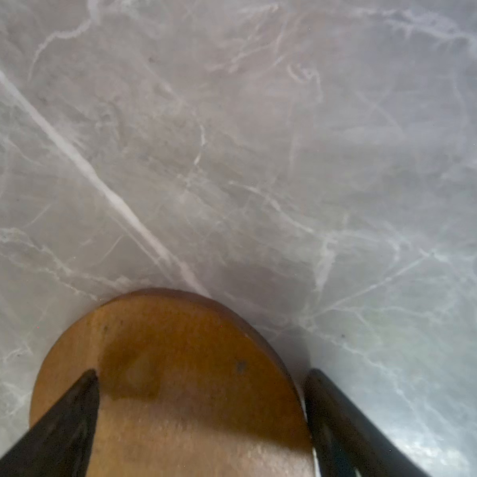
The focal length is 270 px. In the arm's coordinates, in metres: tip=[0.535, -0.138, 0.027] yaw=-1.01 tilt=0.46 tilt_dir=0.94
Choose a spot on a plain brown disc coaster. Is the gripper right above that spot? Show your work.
Plain brown disc coaster: at (181, 372)
Where the gripper would land: (199, 388)
Offset right in the picture ≈ -0.005 m
Offset up in the picture ≈ 0.008 m
Picture right, in the arm's axes = (cos(yaw), sin(yaw)) = (cos(-1.01), sin(-1.01)) = (0.532, -0.847)
Picture up, in the arm's axes = (-sin(yaw), cos(yaw)) = (0.847, 0.532)
Move = offset right · picture right + offset up · picture up = -0.005 · (0.532, -0.847) + 0.008 · (0.847, 0.532) = (0.004, 0.008) m
Target = tip + move = (0.535, -0.138) + (0.004, 0.008) = (0.539, -0.130) m
Length of the move = √(0.004² + 0.008²) = 0.009 m
Lined up (within 0.02 m)? 0.009 < 0.02, so yes
